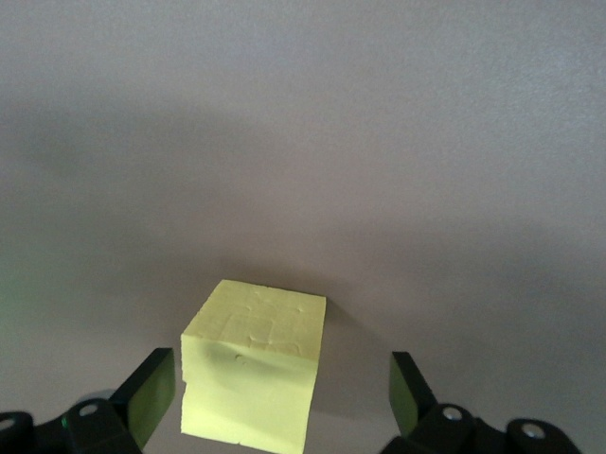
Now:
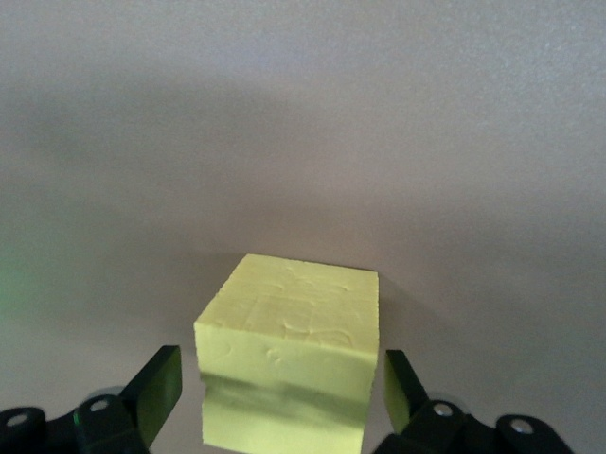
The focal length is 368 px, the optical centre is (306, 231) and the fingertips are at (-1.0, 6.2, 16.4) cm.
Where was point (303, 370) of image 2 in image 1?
[263, 372]
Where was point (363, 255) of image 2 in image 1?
[315, 283]
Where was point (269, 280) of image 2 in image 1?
[239, 302]
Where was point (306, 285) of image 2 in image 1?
[268, 306]
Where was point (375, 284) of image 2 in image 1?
[323, 307]
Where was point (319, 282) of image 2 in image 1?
[279, 304]
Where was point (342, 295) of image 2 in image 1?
[296, 315]
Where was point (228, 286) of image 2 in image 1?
[207, 306]
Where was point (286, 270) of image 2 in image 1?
[253, 294]
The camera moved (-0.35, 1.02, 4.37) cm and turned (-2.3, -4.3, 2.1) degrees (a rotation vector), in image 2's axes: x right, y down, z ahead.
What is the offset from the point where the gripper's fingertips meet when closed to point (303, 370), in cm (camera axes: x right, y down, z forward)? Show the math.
Match in image 1: (263, 372)
Lens distortion: small
Corrected for the turn = (263, 372) rotated by (2.3, 4.3, -2.1) degrees = (296, 356)
Parallax in y = 356 - 370 = -14 px
Pixels from centre = 356 - 231 = 125 px
Depth = (focal length * move down - pixels from centre * move ahead) / parallax = (368 * 1.02 - 125 * 4.37) / (-14) = (375.36 - 546.25) / (-14) = -170.89 / (-14) = 12.2 cm
Right of the camera = (x - centre x) * depth / focal length = (303 - 306) * 12.2 / 368 = -0.1 cm
Down from the camera = (y - centre y) * depth / focal length = (370 - 231) * 12.2 / 368 = 4.6 cm
Offset = (right, down, depth) - fingertips = (-0.1, 4.6, 12.2) - (-1.0, 6.2, 16.4) = (0.9, -1.6, -4.2) cm
Would closing now pinch that exact spot? no
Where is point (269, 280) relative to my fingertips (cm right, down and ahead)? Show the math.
Match in image 1: (239, 302)
Lens distortion: small
Corrected for the turn = (239, 302) rotated by (2.3, 4.3, -2.1) degrees = (270, 288)
Parallax in y = 288 - 280 = 8 px, too small to triangulate
Estimated depth ~ 15.4 cm
Right of the camera = (x - centre x) * depth / focal length = (269 - 306) * 15.4 / 368 = -1.5 cm
Down from the camera = (y - centre y) * depth / focal length = (280 - 231) * 15.4 / 368 = 2.1 cm
Offset = (right, down, depth) - fingertips = (-1.5, 2.1, 15.4) - (-1.0, 6.2, 16.4) = (-0.5, -4.1, -1.0) cm
Would closing now pinch that exact spot? no
